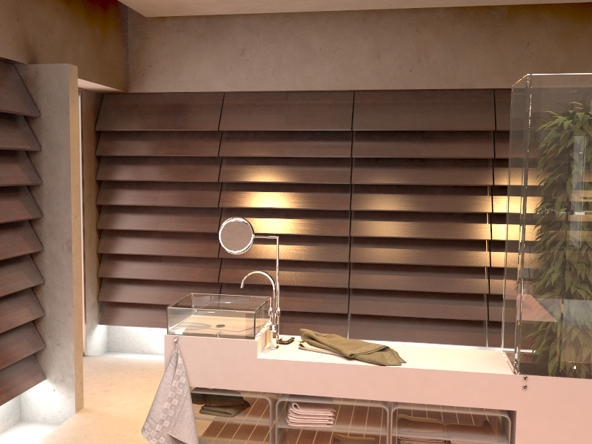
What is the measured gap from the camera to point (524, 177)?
2.58 meters

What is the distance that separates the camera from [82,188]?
4782mm

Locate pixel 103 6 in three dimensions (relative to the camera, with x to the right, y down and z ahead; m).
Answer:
(-1.34, -1.50, 4.50)

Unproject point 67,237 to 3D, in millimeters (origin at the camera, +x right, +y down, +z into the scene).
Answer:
(-1298, 89, 3654)

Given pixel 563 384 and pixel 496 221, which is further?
pixel 496 221

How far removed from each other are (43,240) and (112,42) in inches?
67.4

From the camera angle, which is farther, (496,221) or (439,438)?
(496,221)

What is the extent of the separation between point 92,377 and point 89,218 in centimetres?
122

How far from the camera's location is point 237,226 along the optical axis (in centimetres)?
316

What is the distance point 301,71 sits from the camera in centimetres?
472

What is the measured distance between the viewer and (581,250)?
2.56 metres

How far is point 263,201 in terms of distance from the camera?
4.78 m

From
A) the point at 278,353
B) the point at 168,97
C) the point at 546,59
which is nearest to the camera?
the point at 278,353

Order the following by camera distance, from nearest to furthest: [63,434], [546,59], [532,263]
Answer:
[532,263] → [63,434] → [546,59]

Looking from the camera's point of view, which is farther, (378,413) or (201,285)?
(201,285)

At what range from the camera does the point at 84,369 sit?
456 cm

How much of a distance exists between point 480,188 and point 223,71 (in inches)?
81.0

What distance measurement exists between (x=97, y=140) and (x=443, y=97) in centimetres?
262

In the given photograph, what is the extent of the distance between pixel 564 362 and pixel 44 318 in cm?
276

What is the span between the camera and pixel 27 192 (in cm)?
363

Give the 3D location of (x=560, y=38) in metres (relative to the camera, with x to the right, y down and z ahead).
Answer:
(1.78, -1.24, 4.41)

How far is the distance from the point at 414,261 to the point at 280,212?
1.05m

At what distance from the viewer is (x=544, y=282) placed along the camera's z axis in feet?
8.52
